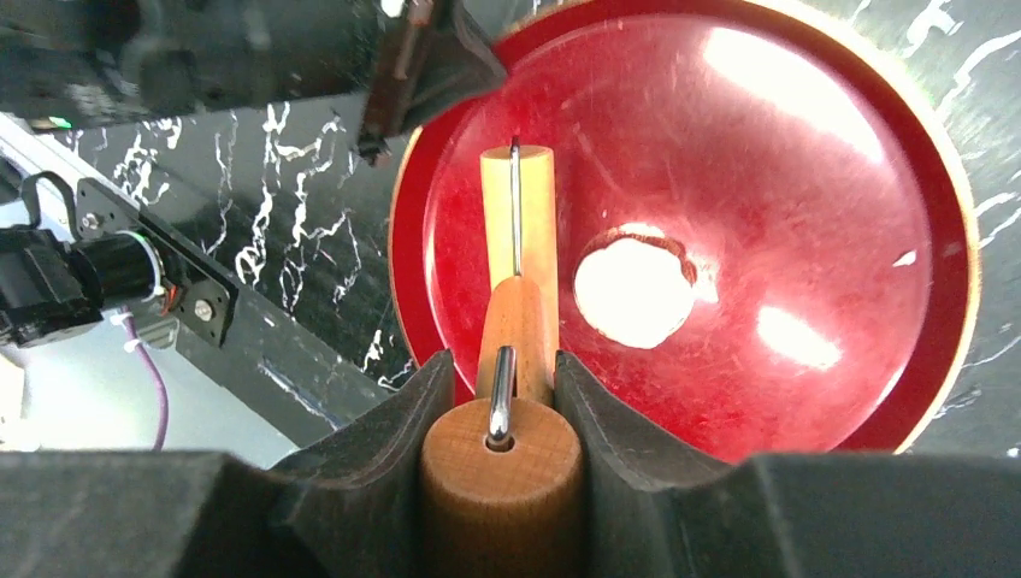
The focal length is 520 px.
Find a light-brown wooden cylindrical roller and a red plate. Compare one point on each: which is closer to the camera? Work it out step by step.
Light-brown wooden cylindrical roller: at (537, 155), depth ≈ 20.4 cm
Red plate: at (738, 141), depth ≈ 25.6 cm
Comparison: 20.4 < 25.6
Answer: light-brown wooden cylindrical roller
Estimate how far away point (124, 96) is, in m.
0.158
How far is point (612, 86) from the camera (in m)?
0.272
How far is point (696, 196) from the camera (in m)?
0.272
